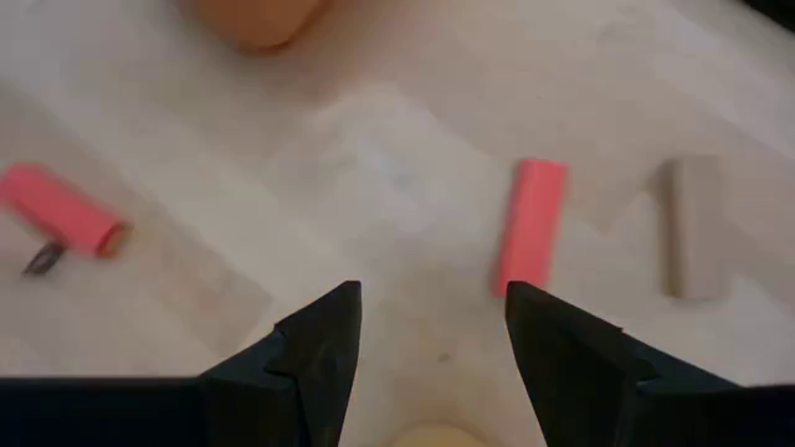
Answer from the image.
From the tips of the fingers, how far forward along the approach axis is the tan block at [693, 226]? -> Roughly 10.6 centimeters.
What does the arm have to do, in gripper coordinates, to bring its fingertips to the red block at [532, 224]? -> Right 6.3 centimeters, down 2.2 centimeters and forward 11.1 centimeters.
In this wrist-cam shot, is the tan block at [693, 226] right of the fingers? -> Yes.
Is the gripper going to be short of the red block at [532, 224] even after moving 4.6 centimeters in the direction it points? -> Yes.
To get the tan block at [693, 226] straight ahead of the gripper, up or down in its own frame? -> Down.
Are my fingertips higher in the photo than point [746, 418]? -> Yes.
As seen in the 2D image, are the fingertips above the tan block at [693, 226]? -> No.
